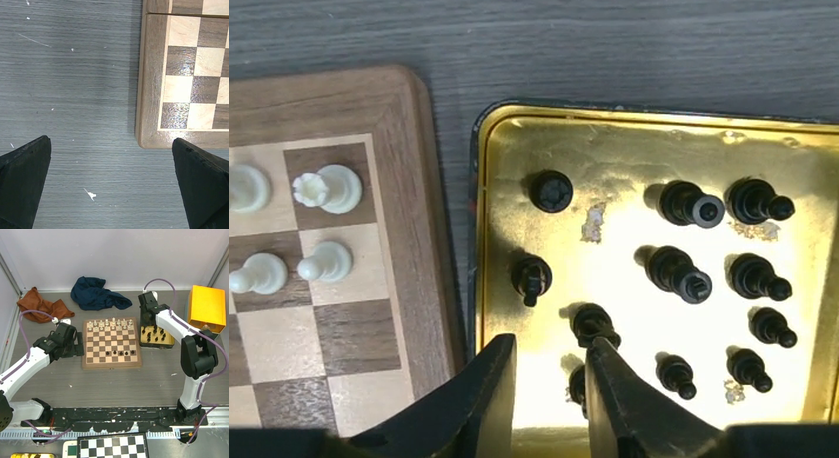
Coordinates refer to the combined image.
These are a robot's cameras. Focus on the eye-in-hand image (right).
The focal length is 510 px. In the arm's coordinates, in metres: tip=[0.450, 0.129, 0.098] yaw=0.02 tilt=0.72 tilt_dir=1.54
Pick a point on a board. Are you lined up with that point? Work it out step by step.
Board: pixel (418, 208)
Spot straight below the gripper: (543, 297)
Offset right in the image: about -0.048 m
Offset up in the image: about 0.040 m
Image right, in the arm's axes = (cos(yaw), sin(yaw)) = (cos(0.02), sin(0.02)) = (1.000, 0.020)
Image up, in the arm's axes = (-sin(yaw), cos(yaw)) = (-0.020, 1.000)
Move = offset right * image right + offset up * image up = -0.048 * (1.000, 0.020) + 0.040 * (-0.020, 1.000) = (-0.049, 0.039) m
Goal = tip + move = (0.450, 0.129) + (-0.049, 0.039) = (0.401, 0.168) m
Length of the move = sqrt((-0.049)^2 + 0.039^2) = 0.063 m
Lined up (within 0.02 m)? 0.063 >= 0.02, so no
